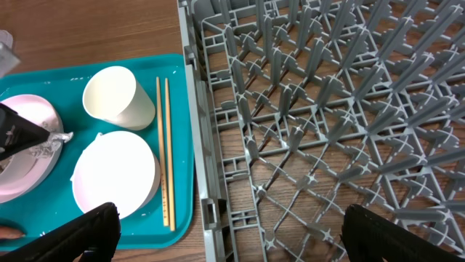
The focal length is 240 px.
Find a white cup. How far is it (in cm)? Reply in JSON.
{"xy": [117, 102], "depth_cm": 31.7}
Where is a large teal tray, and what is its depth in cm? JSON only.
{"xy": [42, 209], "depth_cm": 36.5}
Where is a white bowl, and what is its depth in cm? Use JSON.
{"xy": [115, 177], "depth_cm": 34.3}
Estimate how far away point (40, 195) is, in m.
0.37
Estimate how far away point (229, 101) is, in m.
0.34
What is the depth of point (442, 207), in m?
0.27
